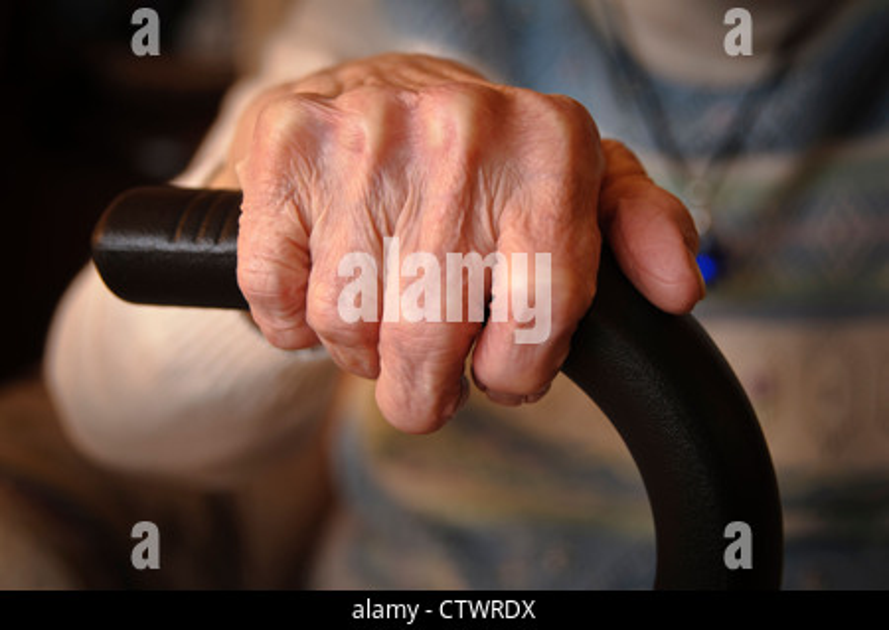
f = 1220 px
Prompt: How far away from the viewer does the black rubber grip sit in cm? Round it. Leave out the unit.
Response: 26

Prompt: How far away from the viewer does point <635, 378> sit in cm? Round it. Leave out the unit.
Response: 26

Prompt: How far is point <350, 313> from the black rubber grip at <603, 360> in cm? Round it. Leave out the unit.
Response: 6

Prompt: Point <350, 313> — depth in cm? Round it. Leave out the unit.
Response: 27

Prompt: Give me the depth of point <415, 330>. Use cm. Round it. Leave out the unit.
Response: 26

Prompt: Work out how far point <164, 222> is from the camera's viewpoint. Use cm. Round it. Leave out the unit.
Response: 28

